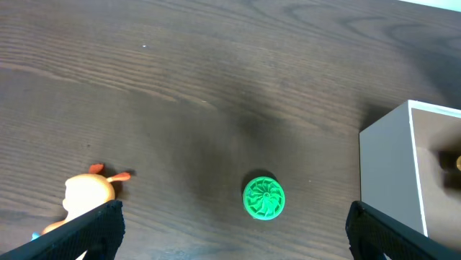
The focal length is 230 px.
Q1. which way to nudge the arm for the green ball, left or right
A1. right

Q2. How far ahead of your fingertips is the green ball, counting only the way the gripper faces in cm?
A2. 15.4

